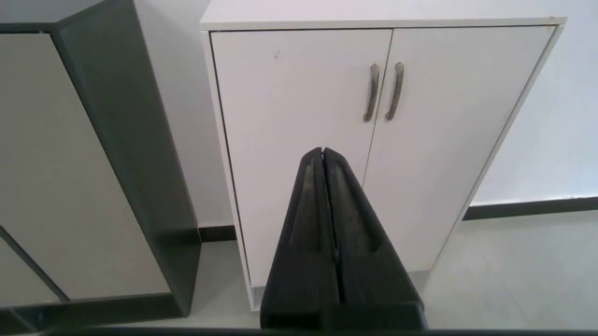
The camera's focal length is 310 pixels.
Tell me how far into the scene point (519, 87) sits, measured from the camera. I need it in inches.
19.0

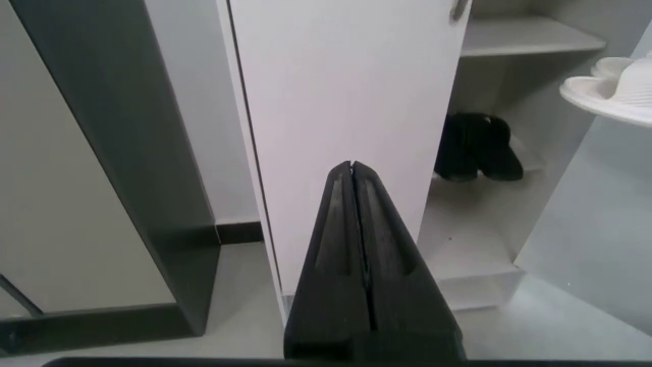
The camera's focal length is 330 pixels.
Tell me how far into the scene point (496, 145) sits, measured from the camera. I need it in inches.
22.5

